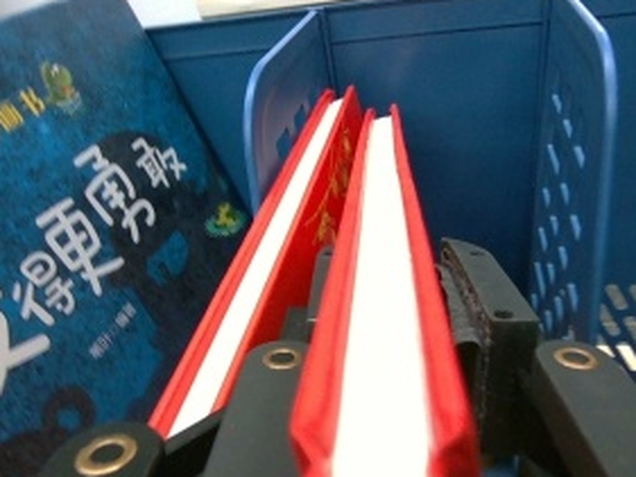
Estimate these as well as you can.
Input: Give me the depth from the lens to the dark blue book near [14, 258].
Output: 0.140 meters
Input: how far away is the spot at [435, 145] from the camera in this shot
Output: 0.200 meters
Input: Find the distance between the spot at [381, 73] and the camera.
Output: 0.188 meters
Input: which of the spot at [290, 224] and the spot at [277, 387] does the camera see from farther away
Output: The spot at [290, 224]
